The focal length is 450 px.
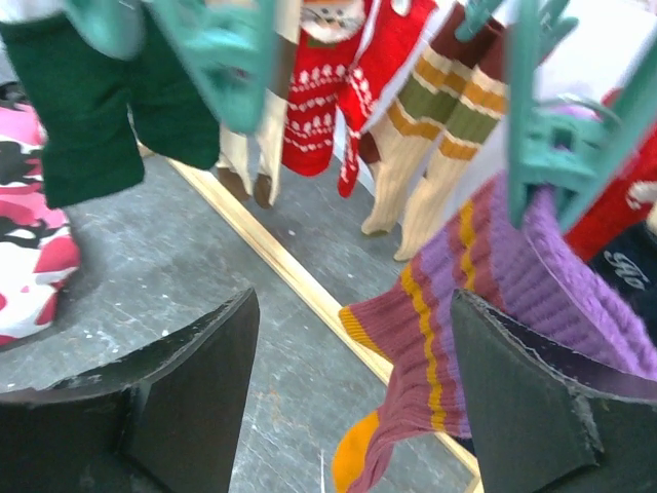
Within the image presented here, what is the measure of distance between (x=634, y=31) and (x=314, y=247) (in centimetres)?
41.5

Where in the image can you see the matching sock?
(440, 298)

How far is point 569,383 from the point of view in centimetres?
7.0

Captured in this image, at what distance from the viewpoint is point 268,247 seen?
1.784 feet

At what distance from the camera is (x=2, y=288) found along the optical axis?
45.1cm

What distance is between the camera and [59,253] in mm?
462

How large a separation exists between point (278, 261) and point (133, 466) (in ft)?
1.610

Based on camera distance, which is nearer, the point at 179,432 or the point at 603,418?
the point at 603,418

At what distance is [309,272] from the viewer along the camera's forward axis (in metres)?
0.580

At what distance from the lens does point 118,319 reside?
495 mm

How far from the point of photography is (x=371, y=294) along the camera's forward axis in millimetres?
582

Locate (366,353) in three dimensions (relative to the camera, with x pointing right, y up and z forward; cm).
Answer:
(4.7, -12.7, 52.3)

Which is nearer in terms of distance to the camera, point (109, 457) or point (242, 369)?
point (109, 457)

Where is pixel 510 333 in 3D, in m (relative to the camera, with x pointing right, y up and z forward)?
(0.042, -0.020, 0.100)

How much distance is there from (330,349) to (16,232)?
0.364 m

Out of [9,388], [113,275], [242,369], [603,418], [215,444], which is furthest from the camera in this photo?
[113,275]

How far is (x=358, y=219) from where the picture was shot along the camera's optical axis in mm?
646

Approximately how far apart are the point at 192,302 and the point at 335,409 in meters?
0.204
